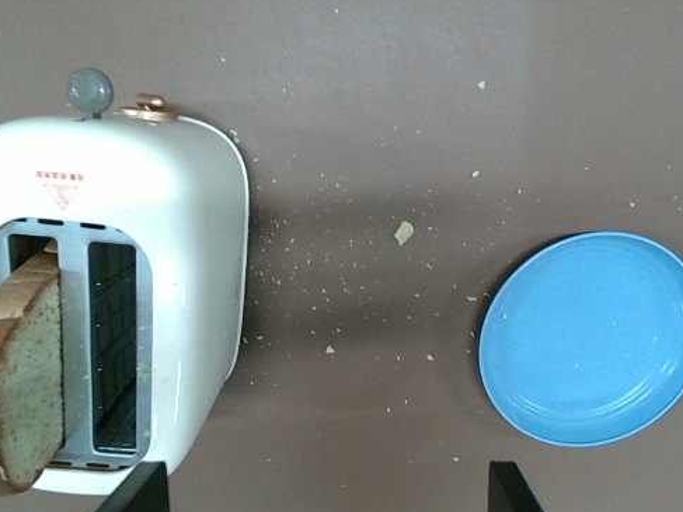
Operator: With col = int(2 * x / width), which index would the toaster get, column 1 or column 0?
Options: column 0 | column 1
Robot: column 0
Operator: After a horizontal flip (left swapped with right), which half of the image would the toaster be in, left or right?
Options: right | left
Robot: right
